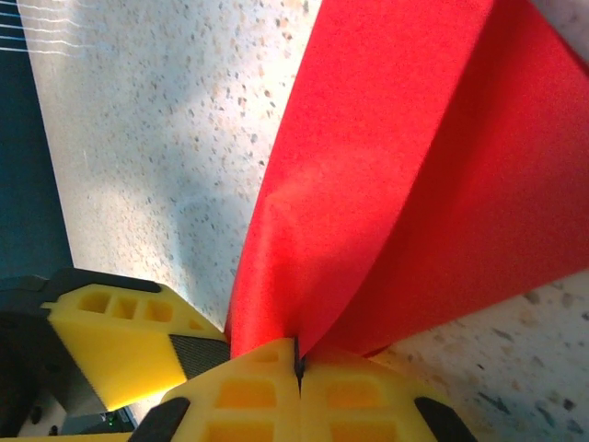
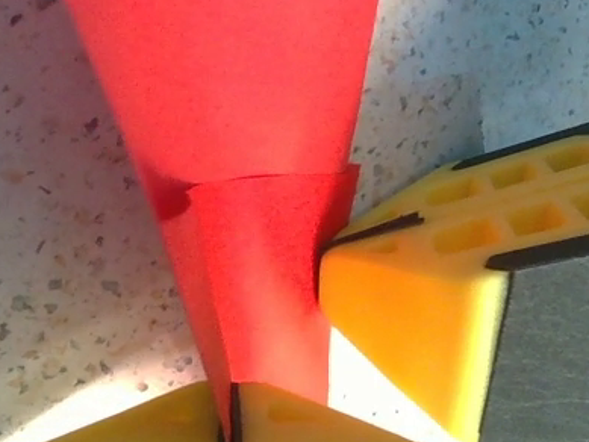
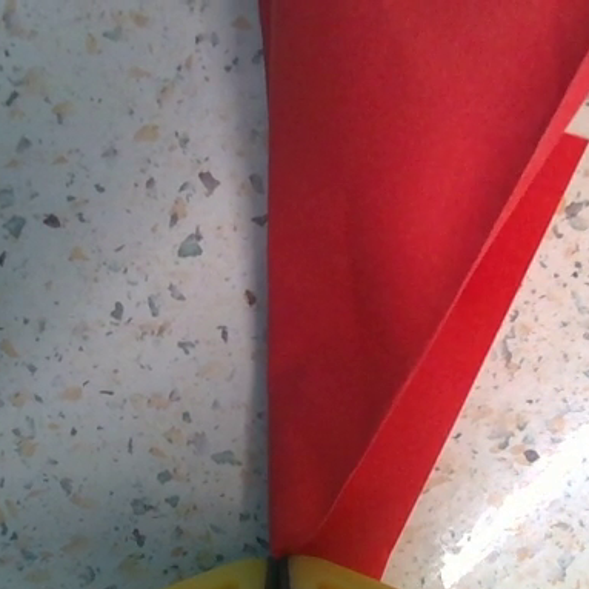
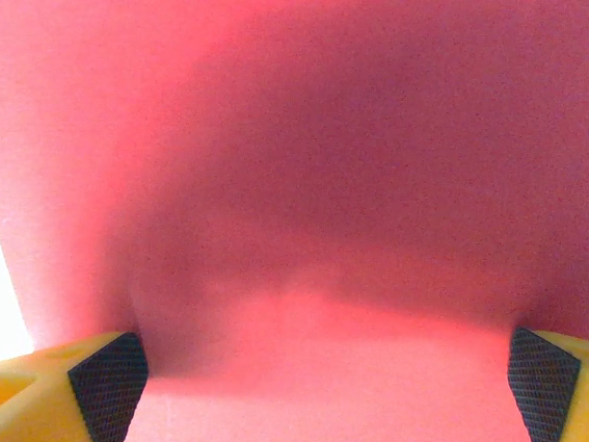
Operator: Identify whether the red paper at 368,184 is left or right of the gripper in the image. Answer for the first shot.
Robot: right
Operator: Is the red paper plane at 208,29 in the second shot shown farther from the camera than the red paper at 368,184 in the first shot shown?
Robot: yes
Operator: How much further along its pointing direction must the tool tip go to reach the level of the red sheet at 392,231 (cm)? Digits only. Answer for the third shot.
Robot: 1.5
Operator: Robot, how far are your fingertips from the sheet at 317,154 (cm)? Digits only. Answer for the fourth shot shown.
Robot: 4.5
